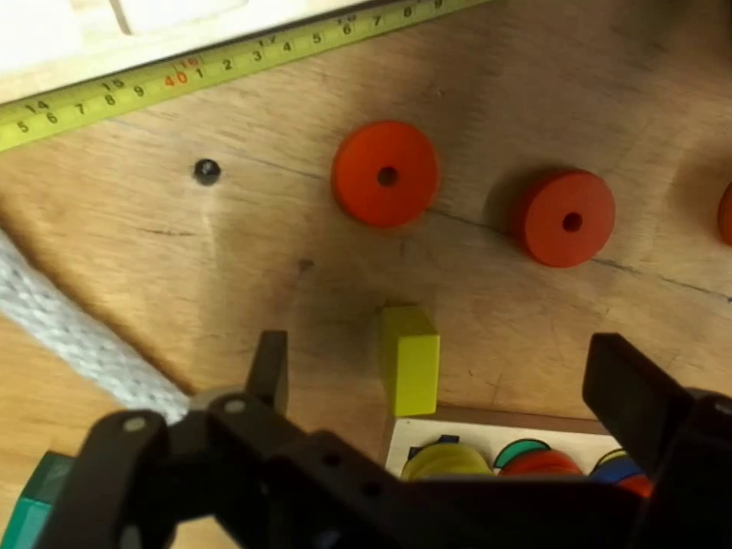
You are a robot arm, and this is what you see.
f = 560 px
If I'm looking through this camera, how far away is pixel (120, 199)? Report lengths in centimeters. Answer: 18.7
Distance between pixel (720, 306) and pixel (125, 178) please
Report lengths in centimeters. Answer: 23.3
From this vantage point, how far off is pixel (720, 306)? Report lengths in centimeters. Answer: 23.4
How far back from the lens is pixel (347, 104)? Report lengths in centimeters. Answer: 18.7
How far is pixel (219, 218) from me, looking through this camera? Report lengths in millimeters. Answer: 193
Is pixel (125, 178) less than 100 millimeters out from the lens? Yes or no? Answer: no
